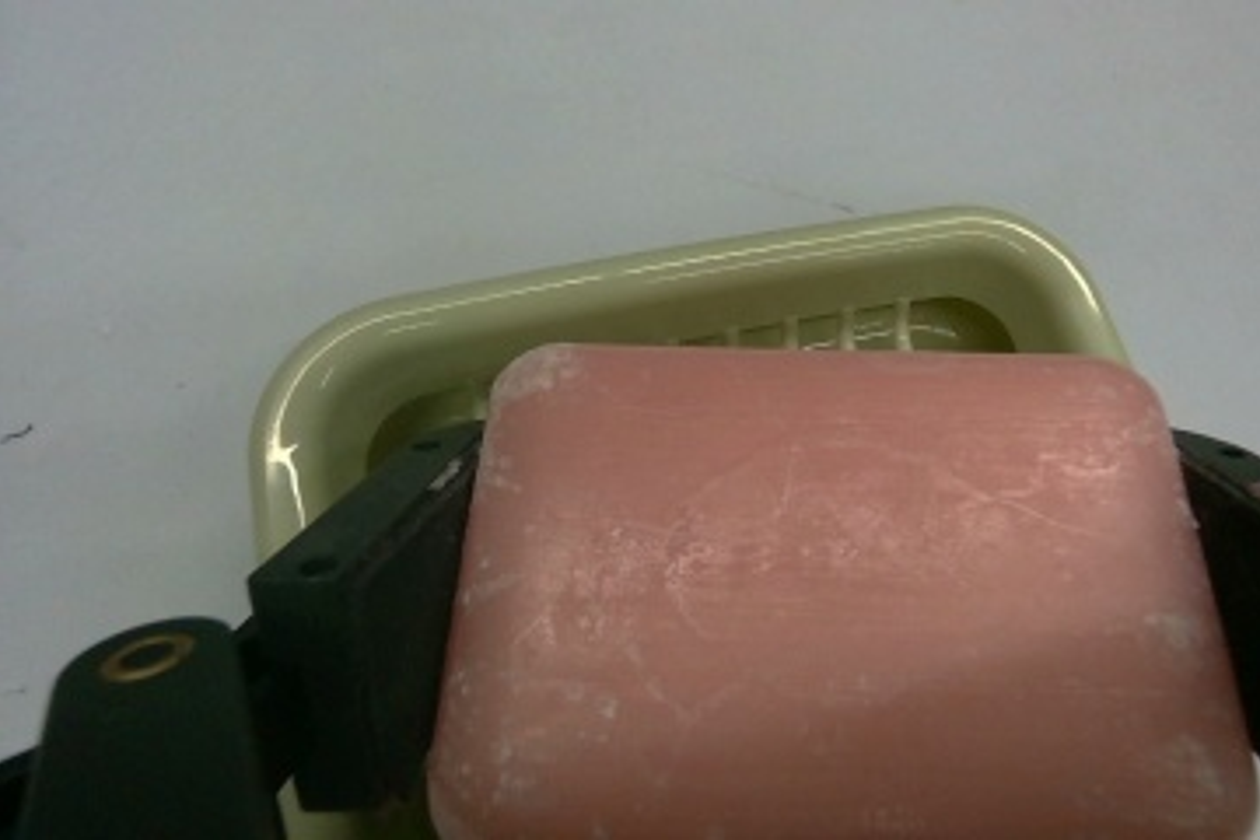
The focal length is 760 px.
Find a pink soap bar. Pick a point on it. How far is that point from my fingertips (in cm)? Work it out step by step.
Where the fingertips would meet: pixel (803, 471), depth ≈ 11.4 cm
Pink soap bar: pixel (838, 617), depth ≈ 6.5 cm
Forward = object depth - fingertip depth = 6.5 - 11.4 = -4.9 cm
Right of the fingertips ≈ -0.1 cm
Down from the fingertips ≈ 1.0 cm
Total distance = sqrt(forward^2 + right^2 + down^2) = sqrt((-4.9)^2 + (-0.1)^2 + 1.0^2) = 5.0 cm
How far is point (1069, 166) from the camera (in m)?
0.169
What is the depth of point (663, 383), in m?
0.075
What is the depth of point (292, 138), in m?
0.145
